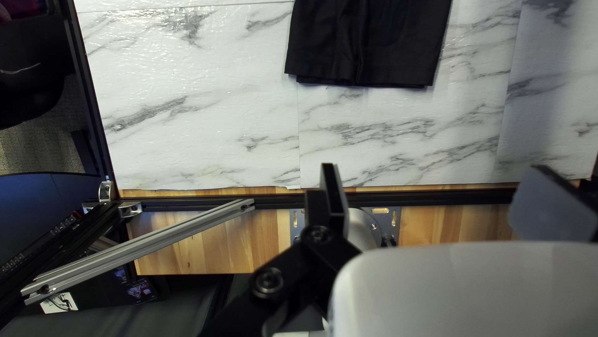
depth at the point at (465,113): 0.49 m
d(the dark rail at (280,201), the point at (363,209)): 0.14 m
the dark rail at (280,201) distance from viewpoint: 0.54 m
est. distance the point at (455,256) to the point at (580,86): 0.57 m
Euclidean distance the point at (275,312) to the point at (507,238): 0.61 m
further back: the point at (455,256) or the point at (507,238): the point at (507,238)
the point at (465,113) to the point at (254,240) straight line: 0.40 m
